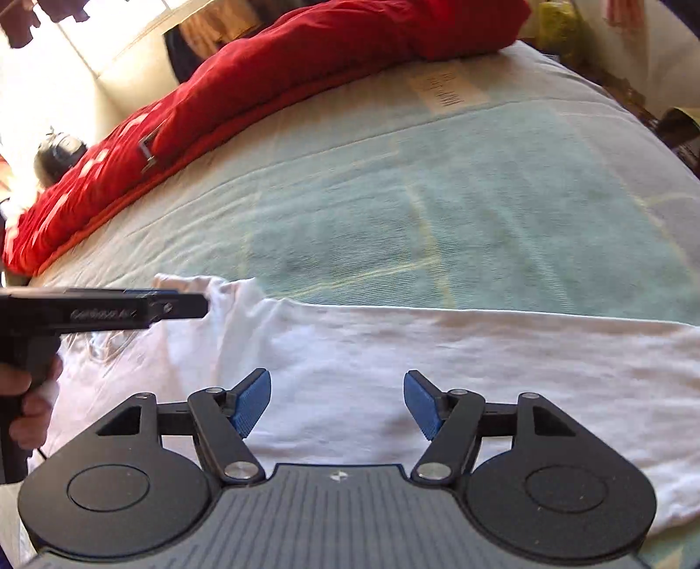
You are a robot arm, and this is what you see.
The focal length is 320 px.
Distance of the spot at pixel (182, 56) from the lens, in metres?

1.150

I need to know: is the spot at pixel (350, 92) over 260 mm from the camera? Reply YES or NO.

YES

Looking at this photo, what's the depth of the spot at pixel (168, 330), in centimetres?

25.9

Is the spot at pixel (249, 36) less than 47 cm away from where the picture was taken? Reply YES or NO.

NO

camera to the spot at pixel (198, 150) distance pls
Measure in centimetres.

51.7

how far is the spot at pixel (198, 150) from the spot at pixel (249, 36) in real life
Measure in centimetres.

112.3

